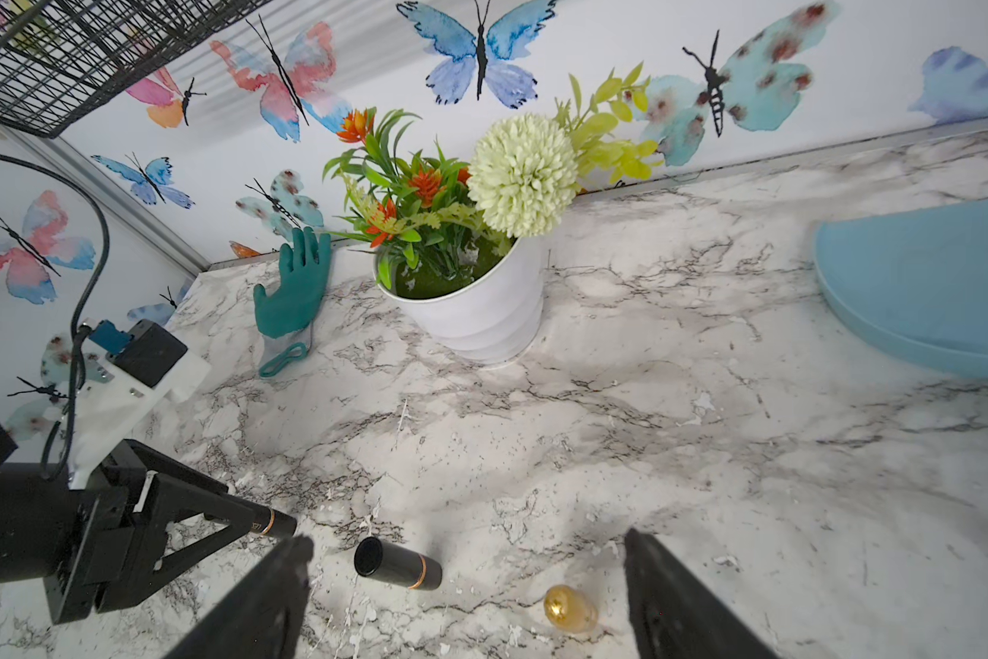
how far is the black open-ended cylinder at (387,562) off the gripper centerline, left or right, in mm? 40 millimetres left
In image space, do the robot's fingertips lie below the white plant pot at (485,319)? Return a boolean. True
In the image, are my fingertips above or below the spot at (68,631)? Above
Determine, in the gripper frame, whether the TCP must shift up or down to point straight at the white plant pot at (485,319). Down
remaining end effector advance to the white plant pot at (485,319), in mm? 197 millimetres
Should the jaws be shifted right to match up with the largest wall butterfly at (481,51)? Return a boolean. True
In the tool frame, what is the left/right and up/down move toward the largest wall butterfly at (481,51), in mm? 21 millimetres right, then 140 millimetres up
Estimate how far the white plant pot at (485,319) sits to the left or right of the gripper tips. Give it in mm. 20 millimetres right
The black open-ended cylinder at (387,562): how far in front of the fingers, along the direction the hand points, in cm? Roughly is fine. 9 centimetres
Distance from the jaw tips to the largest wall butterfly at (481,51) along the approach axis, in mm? 372 millimetres
